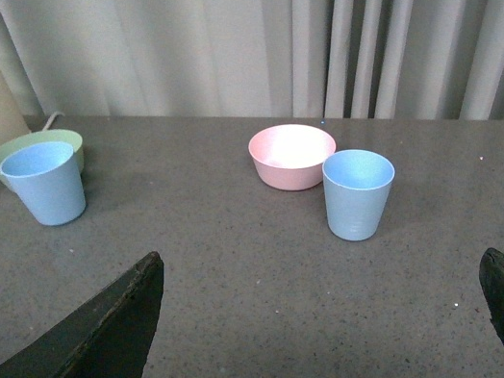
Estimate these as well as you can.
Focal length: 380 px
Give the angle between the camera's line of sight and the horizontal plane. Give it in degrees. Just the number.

34

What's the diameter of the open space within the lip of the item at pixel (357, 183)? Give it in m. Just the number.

0.07

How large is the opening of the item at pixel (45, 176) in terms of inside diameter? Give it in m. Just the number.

0.08

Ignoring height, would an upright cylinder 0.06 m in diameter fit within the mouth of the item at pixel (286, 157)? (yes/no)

Yes.

